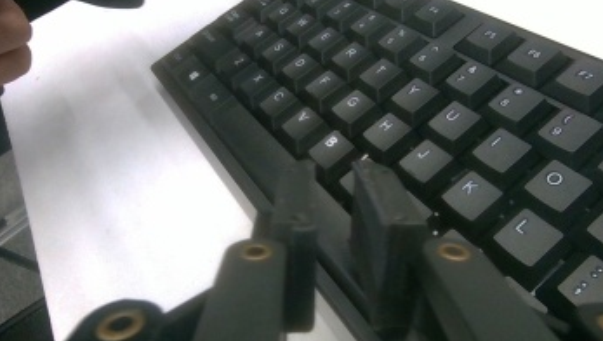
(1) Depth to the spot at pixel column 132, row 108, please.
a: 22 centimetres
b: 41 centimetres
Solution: a: 22 centimetres
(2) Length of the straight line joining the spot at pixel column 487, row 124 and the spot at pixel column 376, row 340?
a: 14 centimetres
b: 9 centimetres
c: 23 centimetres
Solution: b: 9 centimetres
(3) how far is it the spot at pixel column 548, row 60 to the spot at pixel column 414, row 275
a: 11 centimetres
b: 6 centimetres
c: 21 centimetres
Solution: a: 11 centimetres
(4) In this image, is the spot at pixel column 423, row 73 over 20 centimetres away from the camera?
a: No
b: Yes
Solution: a: No
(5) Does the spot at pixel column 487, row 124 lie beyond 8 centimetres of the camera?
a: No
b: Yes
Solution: b: Yes
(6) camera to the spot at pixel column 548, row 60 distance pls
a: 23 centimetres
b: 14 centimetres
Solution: b: 14 centimetres
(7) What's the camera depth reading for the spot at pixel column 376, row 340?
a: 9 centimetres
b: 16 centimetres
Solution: a: 9 centimetres
